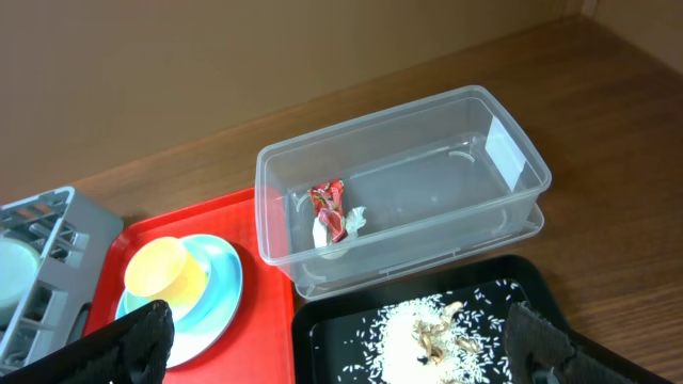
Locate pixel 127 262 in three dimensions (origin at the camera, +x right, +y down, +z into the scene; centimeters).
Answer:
(-33.1, 11.4, 54.0)

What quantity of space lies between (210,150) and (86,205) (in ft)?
0.724

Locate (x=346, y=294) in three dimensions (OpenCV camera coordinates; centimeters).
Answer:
(0.9, 12.0, 39.9)

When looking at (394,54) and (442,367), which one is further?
(394,54)

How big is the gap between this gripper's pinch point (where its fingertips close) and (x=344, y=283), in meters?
0.342

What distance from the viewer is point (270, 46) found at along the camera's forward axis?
1.956 feet

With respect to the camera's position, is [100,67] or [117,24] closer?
[117,24]

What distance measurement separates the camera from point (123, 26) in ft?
1.730

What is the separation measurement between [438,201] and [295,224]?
204 millimetres

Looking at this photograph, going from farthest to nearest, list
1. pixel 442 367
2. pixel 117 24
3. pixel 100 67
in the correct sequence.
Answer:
pixel 100 67
pixel 117 24
pixel 442 367

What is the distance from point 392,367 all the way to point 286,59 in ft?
1.689

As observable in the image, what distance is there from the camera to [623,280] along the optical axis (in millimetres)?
364

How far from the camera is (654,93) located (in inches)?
19.82

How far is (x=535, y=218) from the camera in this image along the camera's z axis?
0.421m

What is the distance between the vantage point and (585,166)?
1.496 ft

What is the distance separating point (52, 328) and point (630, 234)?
2.311ft

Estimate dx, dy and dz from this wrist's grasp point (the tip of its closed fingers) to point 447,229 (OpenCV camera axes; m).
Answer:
(0.118, 0.007, 0.279)

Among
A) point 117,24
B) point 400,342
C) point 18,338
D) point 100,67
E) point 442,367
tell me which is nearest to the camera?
point 442,367

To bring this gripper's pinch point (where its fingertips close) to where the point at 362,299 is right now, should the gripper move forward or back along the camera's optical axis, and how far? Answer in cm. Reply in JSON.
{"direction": "forward", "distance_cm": 30.6}

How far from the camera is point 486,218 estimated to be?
0.371 metres

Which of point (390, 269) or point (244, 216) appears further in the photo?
point (244, 216)

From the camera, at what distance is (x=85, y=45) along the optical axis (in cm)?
53.8

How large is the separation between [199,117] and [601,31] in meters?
0.756

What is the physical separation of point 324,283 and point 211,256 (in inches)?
6.80

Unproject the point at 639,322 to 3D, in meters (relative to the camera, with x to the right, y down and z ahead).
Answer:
(0.297, 0.130, 0.338)

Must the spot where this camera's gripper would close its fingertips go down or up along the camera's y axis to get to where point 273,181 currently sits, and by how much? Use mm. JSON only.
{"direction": "up", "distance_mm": 47}

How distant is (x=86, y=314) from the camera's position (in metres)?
0.478
